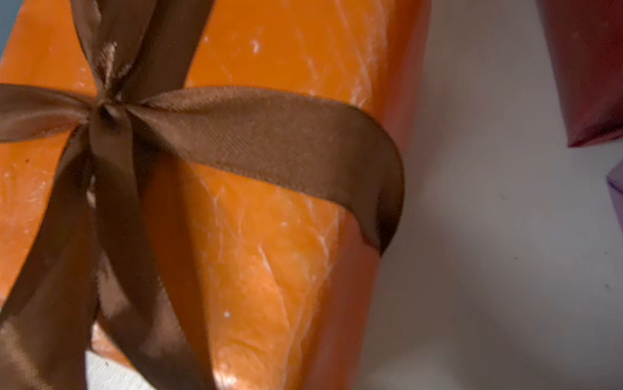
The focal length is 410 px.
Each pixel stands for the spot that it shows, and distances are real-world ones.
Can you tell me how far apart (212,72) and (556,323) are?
0.133m

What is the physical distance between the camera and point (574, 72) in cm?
15.3

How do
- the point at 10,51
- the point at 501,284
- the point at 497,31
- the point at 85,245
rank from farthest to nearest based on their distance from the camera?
1. the point at 497,31
2. the point at 501,284
3. the point at 10,51
4. the point at 85,245

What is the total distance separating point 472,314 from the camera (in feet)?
0.512

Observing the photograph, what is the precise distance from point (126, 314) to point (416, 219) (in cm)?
11.6

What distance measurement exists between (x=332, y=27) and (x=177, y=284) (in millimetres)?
66

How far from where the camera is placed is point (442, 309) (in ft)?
0.518

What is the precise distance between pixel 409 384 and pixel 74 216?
0.407ft

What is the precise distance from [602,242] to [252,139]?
0.125m

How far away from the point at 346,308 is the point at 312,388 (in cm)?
2.0

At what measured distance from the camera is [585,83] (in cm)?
14.7

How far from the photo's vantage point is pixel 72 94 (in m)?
0.109

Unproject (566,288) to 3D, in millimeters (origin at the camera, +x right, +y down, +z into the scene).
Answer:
(81, 29, 155)

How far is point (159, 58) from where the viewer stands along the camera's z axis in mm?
108

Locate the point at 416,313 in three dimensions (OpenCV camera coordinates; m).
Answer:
(0.036, 0.040, 0.159)

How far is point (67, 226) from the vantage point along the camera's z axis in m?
0.089

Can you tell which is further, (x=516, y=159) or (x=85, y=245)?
(x=516, y=159)

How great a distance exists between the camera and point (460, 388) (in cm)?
15.0

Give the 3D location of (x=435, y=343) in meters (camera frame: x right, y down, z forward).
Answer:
(0.042, 0.049, 0.155)

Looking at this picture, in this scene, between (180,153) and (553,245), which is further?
(553,245)

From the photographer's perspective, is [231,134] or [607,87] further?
[607,87]

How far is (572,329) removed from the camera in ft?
0.495

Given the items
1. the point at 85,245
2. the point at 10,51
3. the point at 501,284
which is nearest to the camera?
the point at 85,245
